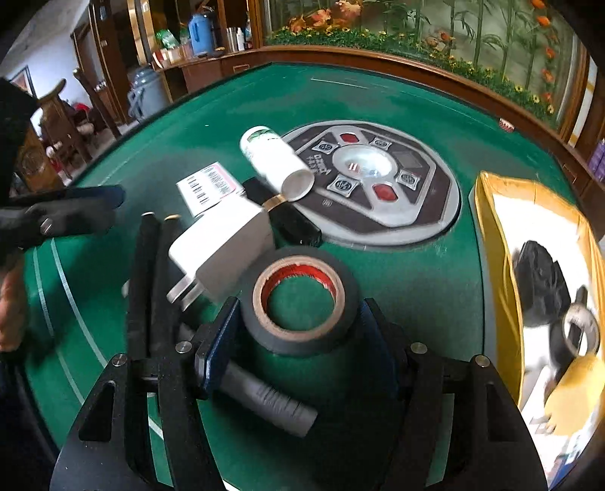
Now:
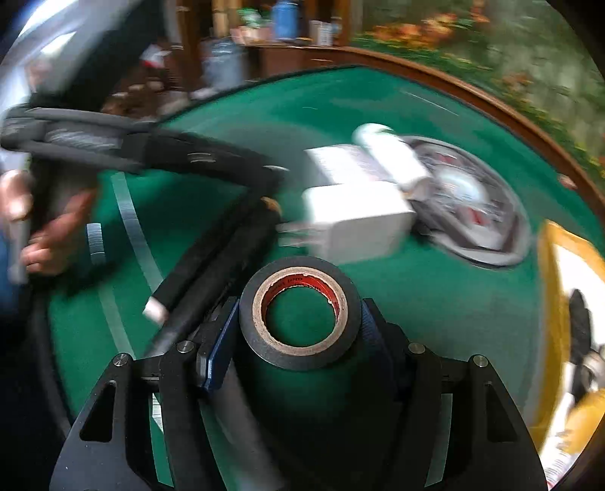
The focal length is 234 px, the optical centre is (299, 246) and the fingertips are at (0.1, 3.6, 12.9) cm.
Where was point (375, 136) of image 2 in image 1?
[248, 141]
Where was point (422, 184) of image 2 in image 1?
[293, 181]
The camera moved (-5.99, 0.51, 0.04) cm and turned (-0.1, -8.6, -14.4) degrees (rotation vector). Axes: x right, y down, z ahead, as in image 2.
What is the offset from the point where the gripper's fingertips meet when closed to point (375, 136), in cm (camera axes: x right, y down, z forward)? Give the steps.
In image 1: (248, 141)
Lens distortion: too large to triangulate
Depth by eye ~ 19.4 cm
Right of the camera ~ 7.1 cm
Down from the camera ~ -10.4 cm
Offset = (right, down, depth) - fingertips = (7.1, -10.4, 19.4) - (0.1, 3.6, 12.9) = (7.0, -14.0, 6.5) cm
Is that point where the fingertips would close? no
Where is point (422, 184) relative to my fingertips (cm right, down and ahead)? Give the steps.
In image 1: (293, 181)
Lens distortion: too large to triangulate
Depth by eye ~ 16.9 cm
Right of the camera ~ 10.1 cm
Down from the camera ~ -5.2 cm
Offset = (right, down, depth) - fingertips = (10.1, -5.2, 16.9) - (0.1, 3.6, 12.9) = (10.0, -8.8, 4.0) cm
Is that point where the fingertips would close? no
